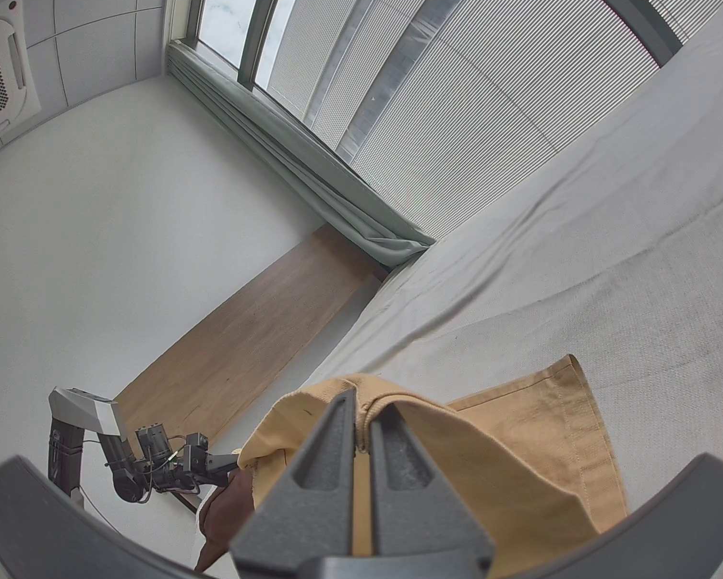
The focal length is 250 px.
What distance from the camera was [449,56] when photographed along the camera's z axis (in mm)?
657

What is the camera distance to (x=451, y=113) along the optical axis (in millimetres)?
796

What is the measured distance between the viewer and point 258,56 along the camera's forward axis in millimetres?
1065

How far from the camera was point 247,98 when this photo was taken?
1.107 meters

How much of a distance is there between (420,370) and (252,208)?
1.231 metres

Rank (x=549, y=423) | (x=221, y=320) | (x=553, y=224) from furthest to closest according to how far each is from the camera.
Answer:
(x=221, y=320) → (x=553, y=224) → (x=549, y=423)

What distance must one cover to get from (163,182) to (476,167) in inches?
61.88

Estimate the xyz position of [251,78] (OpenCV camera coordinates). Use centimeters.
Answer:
(-71.6, -133.5, 118.2)

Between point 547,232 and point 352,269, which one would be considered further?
point 352,269

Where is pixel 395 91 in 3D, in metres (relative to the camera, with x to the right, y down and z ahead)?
(0.147, -0.830, 0.857)

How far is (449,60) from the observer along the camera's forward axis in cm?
66.6

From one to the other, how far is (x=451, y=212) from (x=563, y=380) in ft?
3.320

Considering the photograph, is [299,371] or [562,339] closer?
[562,339]

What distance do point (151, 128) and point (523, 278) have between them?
2.047 metres

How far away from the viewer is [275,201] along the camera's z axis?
4.353 feet

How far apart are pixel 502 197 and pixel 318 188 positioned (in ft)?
2.898

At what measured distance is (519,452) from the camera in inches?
6.48

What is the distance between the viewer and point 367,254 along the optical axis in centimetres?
143.4

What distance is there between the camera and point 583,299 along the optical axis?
0.747 feet

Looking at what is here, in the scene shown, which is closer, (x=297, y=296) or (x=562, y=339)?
(x=562, y=339)

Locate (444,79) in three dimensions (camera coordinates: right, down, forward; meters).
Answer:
(0.323, -0.786, 0.723)

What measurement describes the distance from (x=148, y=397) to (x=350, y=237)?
1.165m

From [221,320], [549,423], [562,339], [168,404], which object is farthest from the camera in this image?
[221,320]
